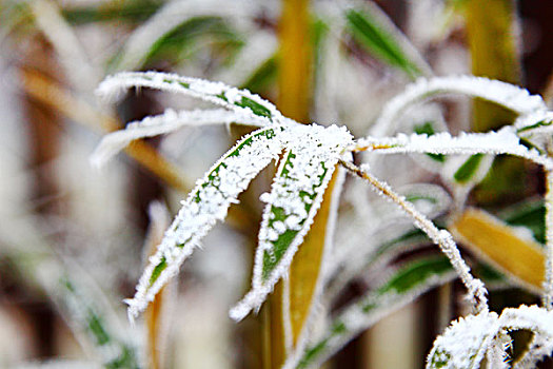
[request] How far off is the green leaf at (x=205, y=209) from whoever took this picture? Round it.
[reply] Approx. 28 cm
